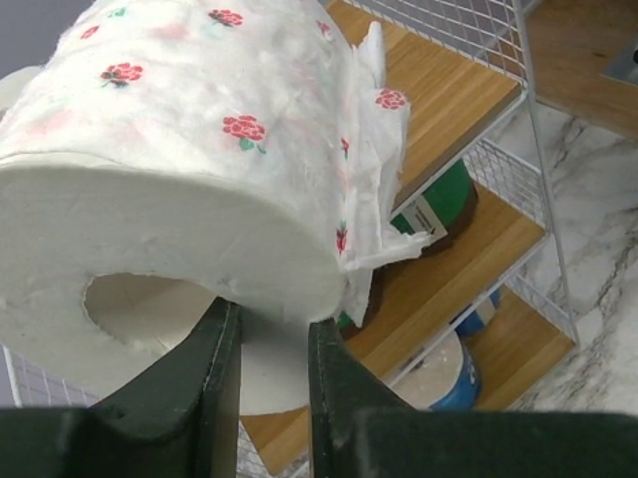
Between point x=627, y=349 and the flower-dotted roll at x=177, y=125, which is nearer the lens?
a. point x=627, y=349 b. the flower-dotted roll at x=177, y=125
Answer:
b.
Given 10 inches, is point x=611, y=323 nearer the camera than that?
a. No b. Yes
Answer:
a.
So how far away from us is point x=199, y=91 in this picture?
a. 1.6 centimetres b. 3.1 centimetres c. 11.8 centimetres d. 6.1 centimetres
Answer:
c.
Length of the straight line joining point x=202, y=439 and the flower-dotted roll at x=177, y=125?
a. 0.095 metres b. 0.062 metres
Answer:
b.
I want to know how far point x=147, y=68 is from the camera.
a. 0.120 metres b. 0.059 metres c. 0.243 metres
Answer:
a.
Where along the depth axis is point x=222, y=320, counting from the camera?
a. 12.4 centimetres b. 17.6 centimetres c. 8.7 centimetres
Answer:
a.
